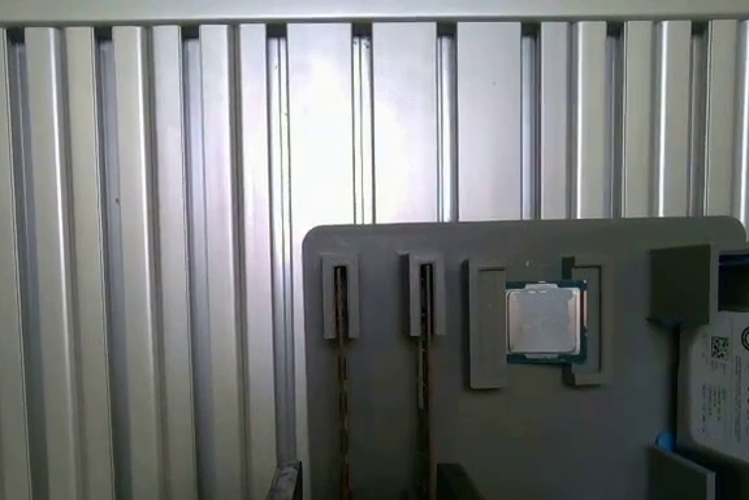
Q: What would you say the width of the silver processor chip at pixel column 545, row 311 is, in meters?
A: Roughly 0.032 m
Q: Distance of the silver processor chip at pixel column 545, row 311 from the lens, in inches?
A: Roughly 8.9 in
